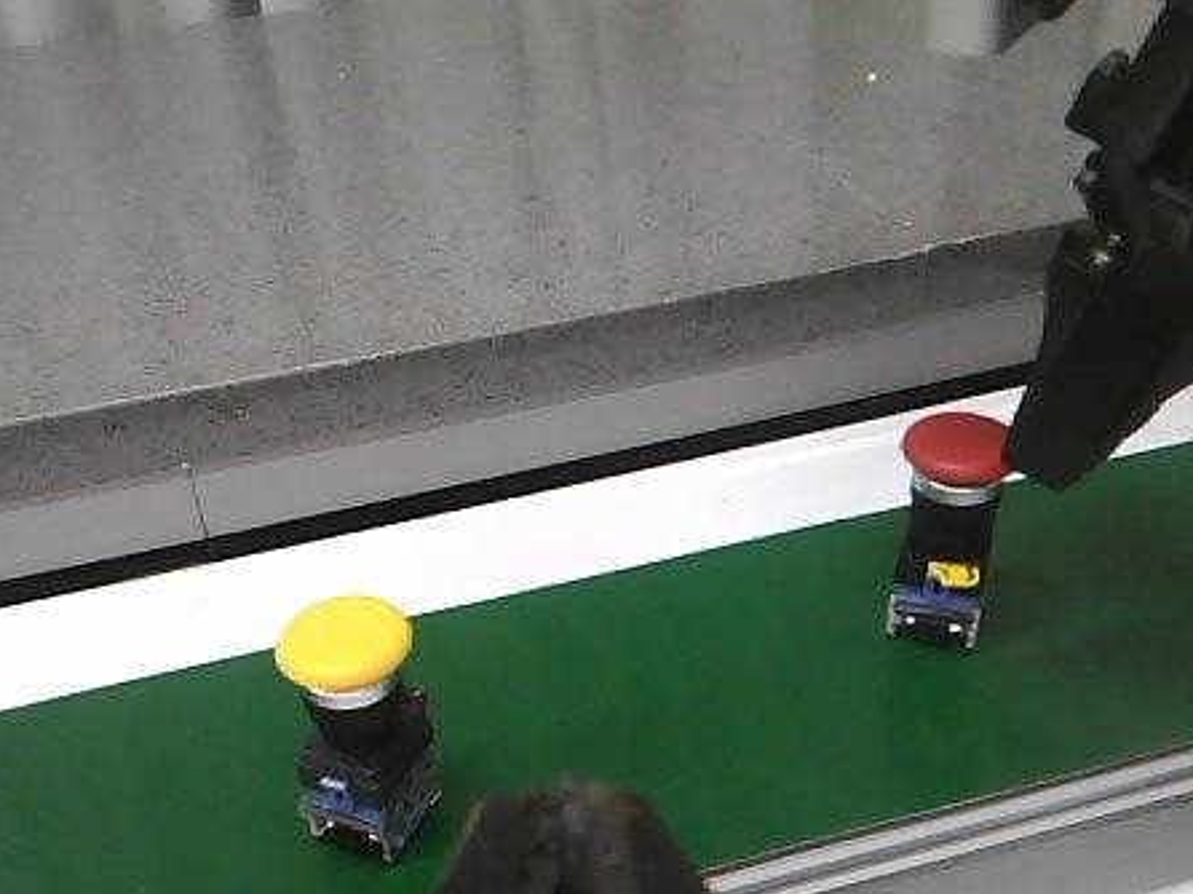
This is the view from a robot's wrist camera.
Stitching this image onto the right end of a panorama, would the red button at (x=953, y=451) sit nearer the stitch line than the far edge?
a. yes
b. no
Answer: b. no
Making a two-panel strip of the yellow button at (x=351, y=641) and the red button at (x=953, y=451) arranged as they are in the photo, which panel goes on the left, the yellow button at (x=351, y=641) or the red button at (x=953, y=451)?
a. the red button
b. the yellow button
Answer: b. the yellow button
If this photo were rotated 180 degrees, would the yellow button at (x=351, y=641) end up left of centre?
a. yes
b. no
Answer: b. no
